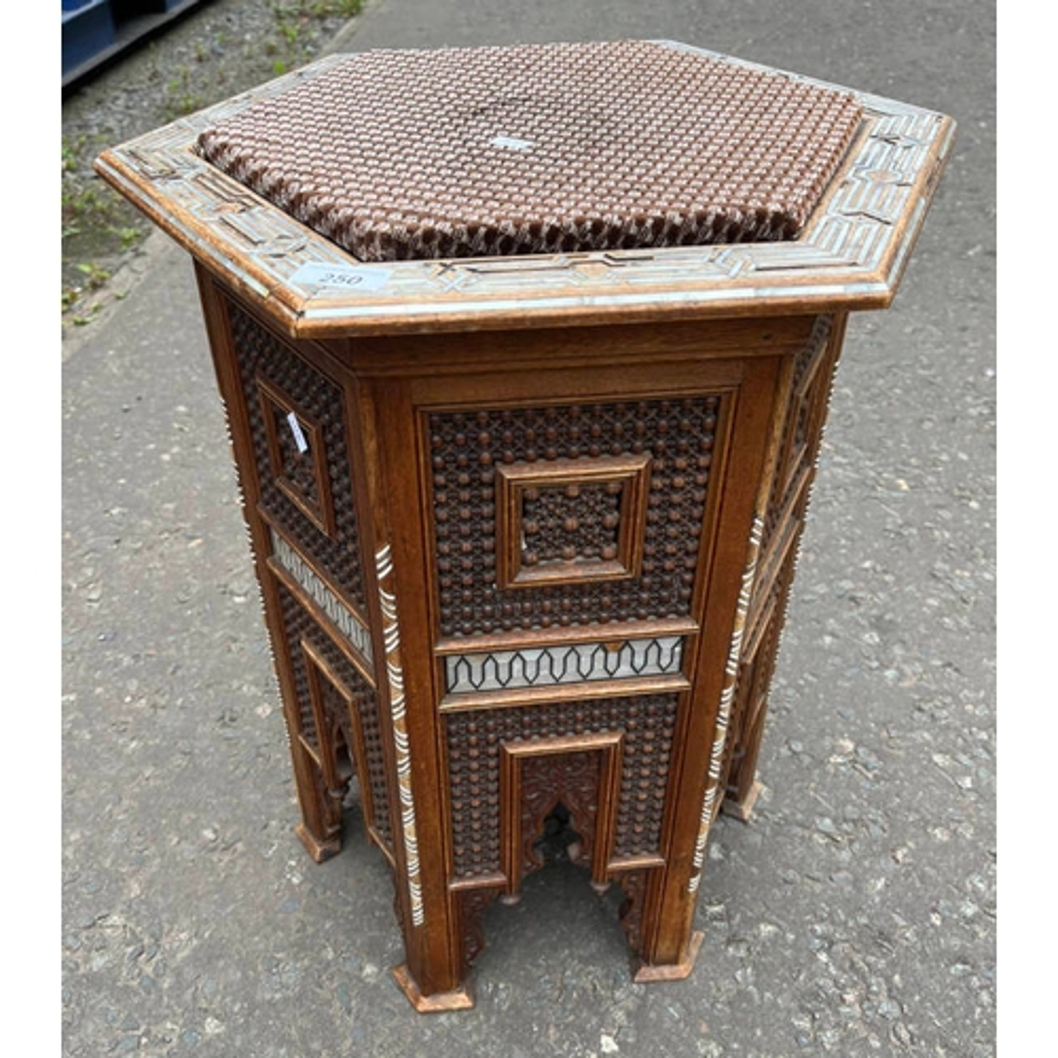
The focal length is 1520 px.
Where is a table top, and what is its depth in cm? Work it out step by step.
Position in the image: (542, 187)
Edges: (117, 187), (936, 180)
Size in pixels = √((936 - 117)² + (187 - 180)²) = 819 px
True size ≈ 45.6 cm
Depth = focal length · true size / size in pixels = 1520 · 45.6 / 819 = 84.6 cm
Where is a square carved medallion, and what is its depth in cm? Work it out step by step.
Position in the image: (572, 521)
Edges: (498, 544), (646, 496)
Size in pixels = √((646 - 498)² + (544 - 496)²) = 156 px
True size ≈ 8.9 cm
Depth = focal length · true size / size in pixels = 1520 · 8.9 / 156 = 86.7 cm
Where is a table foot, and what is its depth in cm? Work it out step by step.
Position in the image: (432, 999)
Edges: (394, 978), (472, 1006)
Size in pixels = √((472 - 394)² + (1006 - 978)²) = 83 px
True size ≈ 6.1 cm
Depth = focal length · true size / size in pixels = 1520 · 6.1 / 83 = 111.7 cm
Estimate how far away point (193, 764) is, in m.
1.31
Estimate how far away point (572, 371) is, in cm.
81.4
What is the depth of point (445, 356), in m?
0.79
